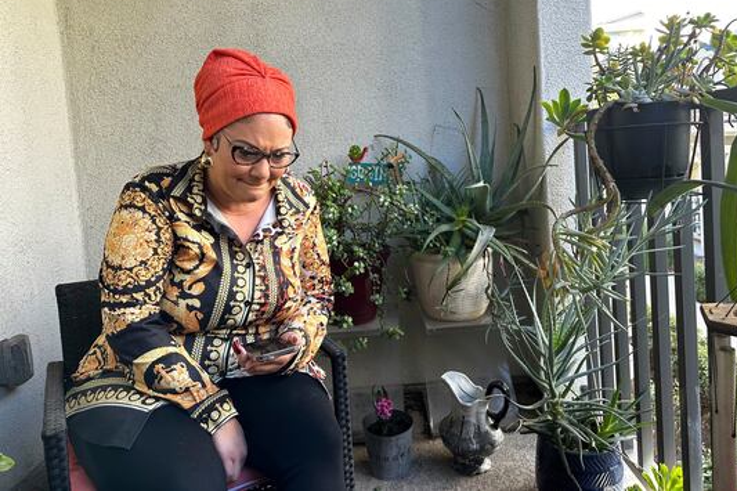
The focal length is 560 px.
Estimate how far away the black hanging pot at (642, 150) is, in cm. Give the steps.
Opposite edges: (640, 102), (640, 199)
Real size ≈ 23.4 cm
Size in pixels = 199 − 102 = 97 px
Distance from the camera = focal length × real size ÷ size in pixels = 560 × 23.4 ÷ 97 = 135.1 cm
